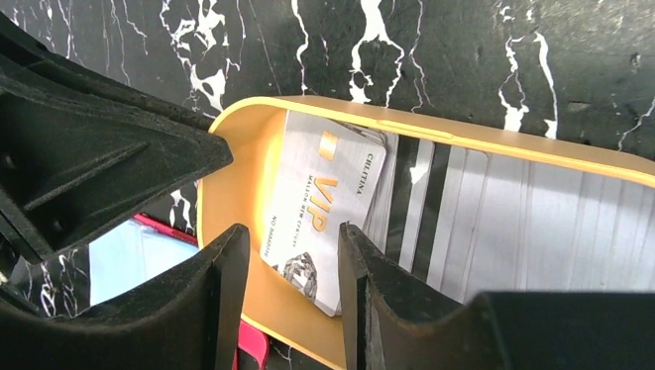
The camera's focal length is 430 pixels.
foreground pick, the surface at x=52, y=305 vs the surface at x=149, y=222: The surface at x=149, y=222.
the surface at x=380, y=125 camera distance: 140mm.
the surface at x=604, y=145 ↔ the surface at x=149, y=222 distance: 260mm.
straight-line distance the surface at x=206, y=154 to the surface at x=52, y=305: 343mm.
